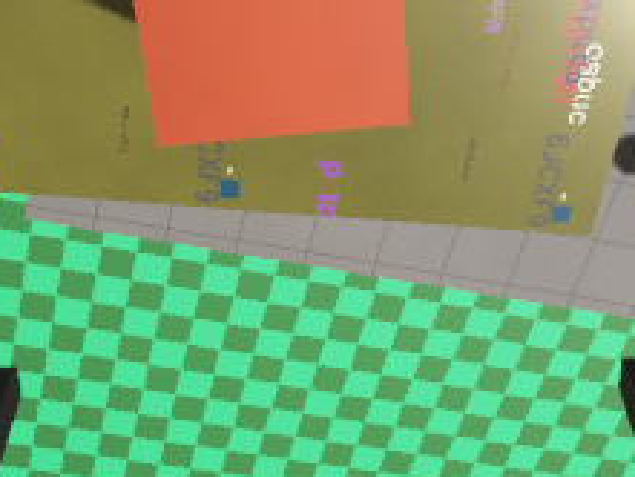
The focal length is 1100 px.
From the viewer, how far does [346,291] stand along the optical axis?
328mm

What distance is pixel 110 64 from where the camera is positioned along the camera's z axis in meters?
0.254

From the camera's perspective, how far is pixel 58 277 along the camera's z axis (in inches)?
12.61

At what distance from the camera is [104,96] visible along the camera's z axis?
0.259 m

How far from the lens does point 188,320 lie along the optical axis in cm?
33.1

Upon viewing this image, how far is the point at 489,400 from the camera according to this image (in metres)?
0.355

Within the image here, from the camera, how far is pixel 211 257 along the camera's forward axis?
319 millimetres
